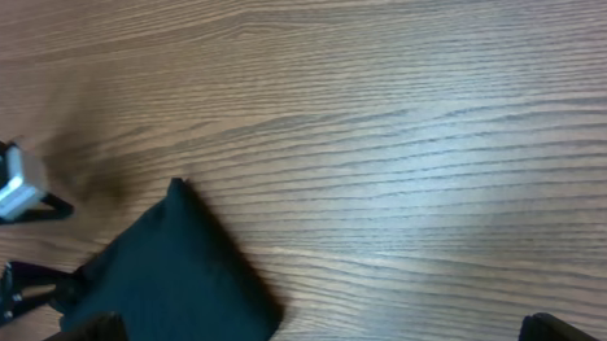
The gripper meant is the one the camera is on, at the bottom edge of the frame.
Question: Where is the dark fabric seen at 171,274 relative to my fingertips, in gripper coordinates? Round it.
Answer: The TCP reaches the dark fabric seen at 171,274 after a tool-frame translation of 14 centimetres left, 17 centimetres down and 25 centimetres forward.

